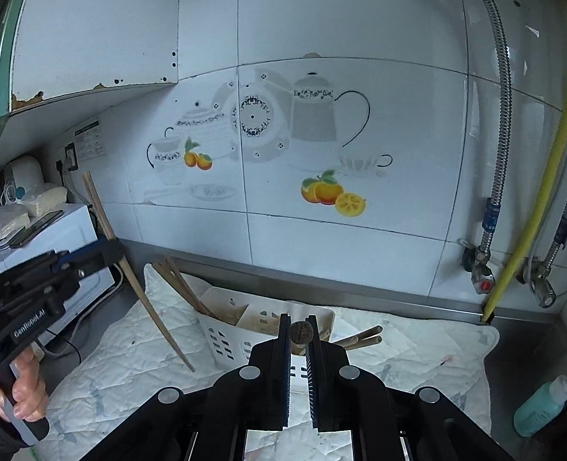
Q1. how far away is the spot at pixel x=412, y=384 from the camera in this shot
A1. 34.5 cm

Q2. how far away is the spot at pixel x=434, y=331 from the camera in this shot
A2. 36.9 cm

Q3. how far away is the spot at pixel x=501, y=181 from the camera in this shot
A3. 24.2 cm

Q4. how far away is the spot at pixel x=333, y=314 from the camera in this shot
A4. 33.4 cm

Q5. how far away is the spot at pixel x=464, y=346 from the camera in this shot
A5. 35.7 cm

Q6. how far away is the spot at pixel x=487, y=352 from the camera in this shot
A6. 34.4 cm

